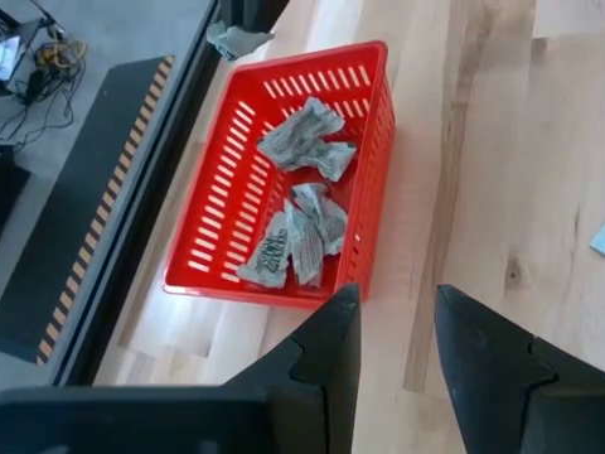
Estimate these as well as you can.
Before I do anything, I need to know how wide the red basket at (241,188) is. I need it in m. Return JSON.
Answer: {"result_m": 0.113}
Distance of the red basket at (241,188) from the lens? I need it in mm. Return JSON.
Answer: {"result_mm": 271}
